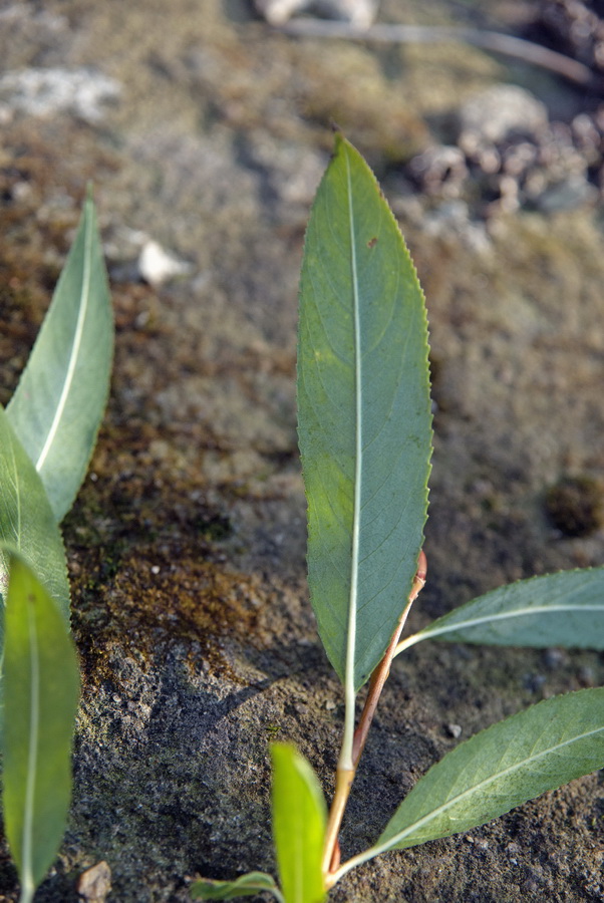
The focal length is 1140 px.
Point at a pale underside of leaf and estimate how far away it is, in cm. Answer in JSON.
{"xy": [362, 416], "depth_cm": 15.5}
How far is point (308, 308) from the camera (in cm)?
15.4
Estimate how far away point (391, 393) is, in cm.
15.4
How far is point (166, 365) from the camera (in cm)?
20.5
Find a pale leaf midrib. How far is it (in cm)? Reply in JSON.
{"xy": [358, 475], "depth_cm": 15.4}
